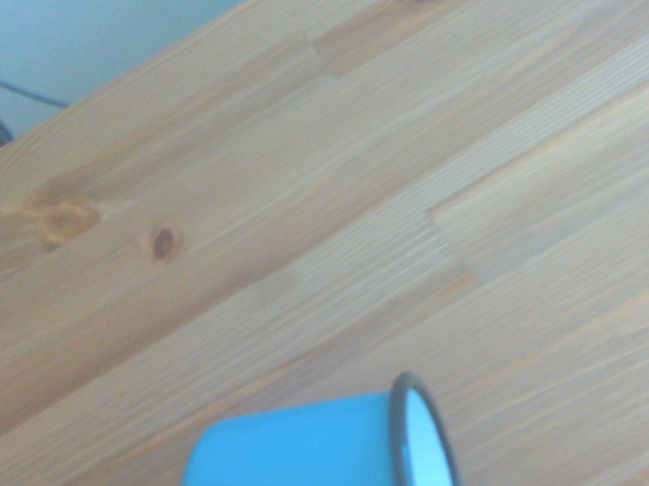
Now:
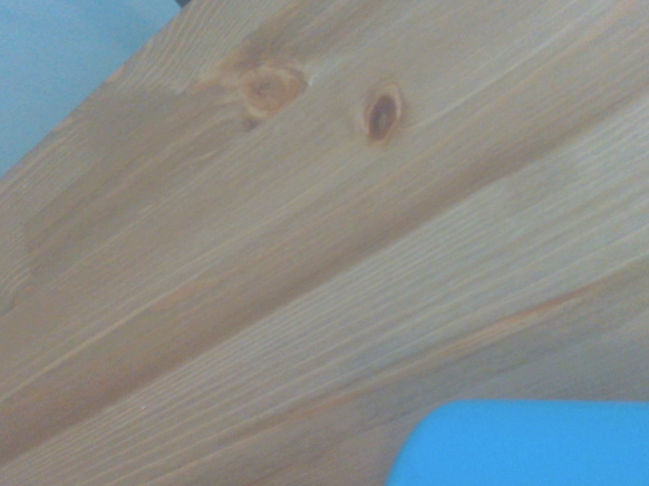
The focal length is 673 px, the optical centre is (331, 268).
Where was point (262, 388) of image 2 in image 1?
[63, 460]
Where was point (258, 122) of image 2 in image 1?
[57, 245]
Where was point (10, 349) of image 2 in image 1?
out of view
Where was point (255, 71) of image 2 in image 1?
[55, 208]
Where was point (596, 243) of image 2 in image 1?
[313, 323]
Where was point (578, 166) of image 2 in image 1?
[300, 276]
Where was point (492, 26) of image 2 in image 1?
[241, 187]
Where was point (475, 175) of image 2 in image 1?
[235, 283]
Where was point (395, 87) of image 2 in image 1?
[174, 223]
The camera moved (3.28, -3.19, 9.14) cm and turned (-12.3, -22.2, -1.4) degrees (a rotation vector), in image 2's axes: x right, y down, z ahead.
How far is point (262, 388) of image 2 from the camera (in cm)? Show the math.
Same point in image 1: (63, 460)
Lens distortion: small
Without the rotation = (63, 460) rotated by (12.3, 22.2, 1.4) degrees = (339, 298)
Parallax in y = 298 − 388 = -90 px
Pixels from centre = 298 − 268 = 30 px
Depth = (focal length × move down − pixels from centre × move ahead) / parallax = (673 × (-3.19) − 30 × 9.14) / (-90) = (-2146.87 − 274.2) / (-90) = -2421.07 / (-90) = 26.9 cm
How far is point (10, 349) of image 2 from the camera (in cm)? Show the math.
Same point in image 1: out of view, so can't triangulate
Depth ≈ 36.9 cm
